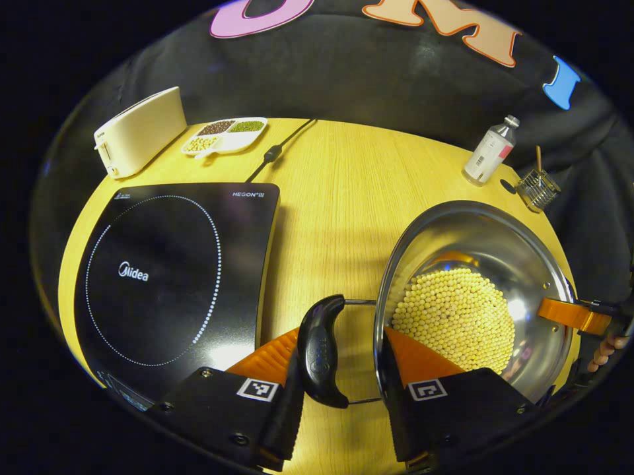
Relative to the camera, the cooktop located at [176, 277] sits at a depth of 14.5 centimetres.
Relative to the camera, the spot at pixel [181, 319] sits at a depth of 12.6 centimetres.
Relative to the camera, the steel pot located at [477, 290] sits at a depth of 18.1 centimetres.
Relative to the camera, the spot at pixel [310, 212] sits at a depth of 24.9 centimetres.
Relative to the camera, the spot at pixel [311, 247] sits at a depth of 22.2 centimetres.
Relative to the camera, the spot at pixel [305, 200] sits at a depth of 25.9 centimetres.
